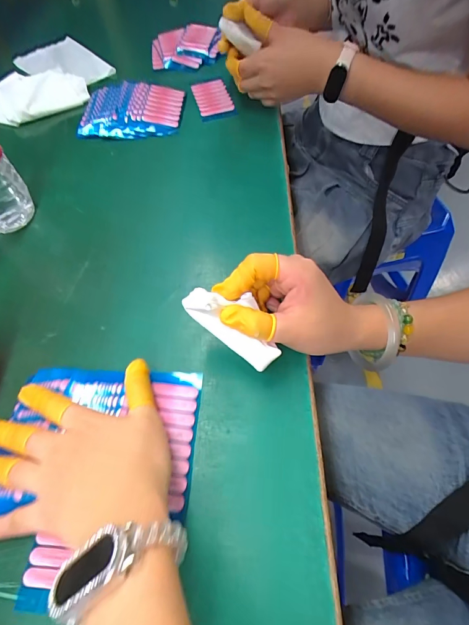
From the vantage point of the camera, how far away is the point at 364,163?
1.857 feet

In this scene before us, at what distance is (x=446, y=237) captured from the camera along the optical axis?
2.455 ft

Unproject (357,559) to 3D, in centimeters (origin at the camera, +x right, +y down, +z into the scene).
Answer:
(29.9, 59.8, 83.5)

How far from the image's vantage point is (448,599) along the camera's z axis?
0.374 metres

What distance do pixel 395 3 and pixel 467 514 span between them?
57.6 centimetres

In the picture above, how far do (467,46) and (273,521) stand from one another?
0.565 meters

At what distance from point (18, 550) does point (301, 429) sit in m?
0.222

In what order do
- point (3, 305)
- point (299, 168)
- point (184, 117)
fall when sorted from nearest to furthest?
point (3, 305) < point (184, 117) < point (299, 168)

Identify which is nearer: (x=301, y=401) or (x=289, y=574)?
(x=289, y=574)

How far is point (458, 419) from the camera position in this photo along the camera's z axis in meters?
0.431

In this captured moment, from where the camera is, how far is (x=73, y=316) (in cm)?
34.2

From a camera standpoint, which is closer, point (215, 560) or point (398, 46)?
point (215, 560)

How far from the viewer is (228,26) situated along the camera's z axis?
0.476m

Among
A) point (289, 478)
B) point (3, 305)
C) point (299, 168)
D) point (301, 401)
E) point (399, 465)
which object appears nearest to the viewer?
point (289, 478)

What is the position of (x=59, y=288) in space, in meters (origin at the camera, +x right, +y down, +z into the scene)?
(-0.187, -0.026, 0.368)

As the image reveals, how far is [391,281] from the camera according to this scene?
98.4 cm

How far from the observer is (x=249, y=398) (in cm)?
28.9

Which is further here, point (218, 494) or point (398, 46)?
point (398, 46)

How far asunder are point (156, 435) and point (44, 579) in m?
0.120

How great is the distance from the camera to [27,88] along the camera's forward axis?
1.791ft

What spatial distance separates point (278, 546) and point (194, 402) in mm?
118

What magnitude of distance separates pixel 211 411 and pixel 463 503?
1.004ft

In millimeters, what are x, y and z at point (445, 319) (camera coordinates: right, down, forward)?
(196, 7, 320)
